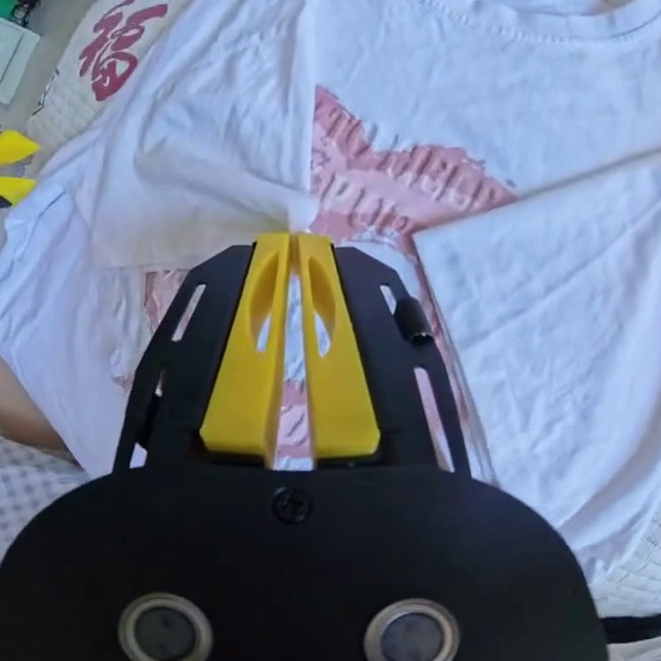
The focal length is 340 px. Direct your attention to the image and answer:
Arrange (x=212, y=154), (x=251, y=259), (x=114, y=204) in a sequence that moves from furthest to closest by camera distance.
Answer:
(x=114, y=204) → (x=212, y=154) → (x=251, y=259)

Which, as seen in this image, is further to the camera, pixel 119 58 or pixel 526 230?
pixel 119 58

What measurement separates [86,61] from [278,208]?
0.944 ft

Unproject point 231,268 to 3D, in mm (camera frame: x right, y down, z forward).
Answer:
(-29, -17, 95)

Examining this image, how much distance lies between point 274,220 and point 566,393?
18.3 cm

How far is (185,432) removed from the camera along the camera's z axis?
0.06 meters

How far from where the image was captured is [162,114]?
0.19 metres

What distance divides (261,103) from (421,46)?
0.330 ft

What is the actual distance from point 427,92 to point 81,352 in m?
0.33

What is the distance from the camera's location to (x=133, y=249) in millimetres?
220

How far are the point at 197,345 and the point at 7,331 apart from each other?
0.39m

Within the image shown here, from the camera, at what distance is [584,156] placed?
0.13m

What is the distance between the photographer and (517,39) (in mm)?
121

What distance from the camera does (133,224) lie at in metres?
0.22

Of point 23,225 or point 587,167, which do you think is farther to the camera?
point 23,225

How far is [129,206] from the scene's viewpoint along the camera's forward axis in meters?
0.21

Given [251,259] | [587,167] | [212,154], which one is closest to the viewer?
[251,259]

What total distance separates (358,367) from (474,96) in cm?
15.3

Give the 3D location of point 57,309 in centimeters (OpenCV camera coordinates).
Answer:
(-25.3, -0.4, 25.4)

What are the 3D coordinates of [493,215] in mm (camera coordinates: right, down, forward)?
(80, -51, 148)

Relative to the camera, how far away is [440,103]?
5.58 inches

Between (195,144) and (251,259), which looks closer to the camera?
(251,259)

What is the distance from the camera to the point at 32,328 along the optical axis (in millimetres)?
267
